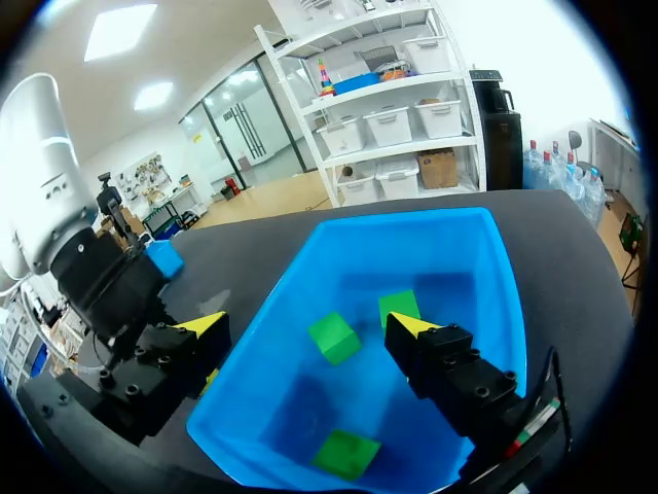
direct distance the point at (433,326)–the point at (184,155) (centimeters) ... 505.8
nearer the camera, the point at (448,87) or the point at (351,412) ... point at (351,412)
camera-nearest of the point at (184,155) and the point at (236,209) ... point at (236,209)
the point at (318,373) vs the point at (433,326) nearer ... point at (433,326)
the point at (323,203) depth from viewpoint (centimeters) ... 224.9
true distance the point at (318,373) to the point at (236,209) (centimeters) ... 342.9
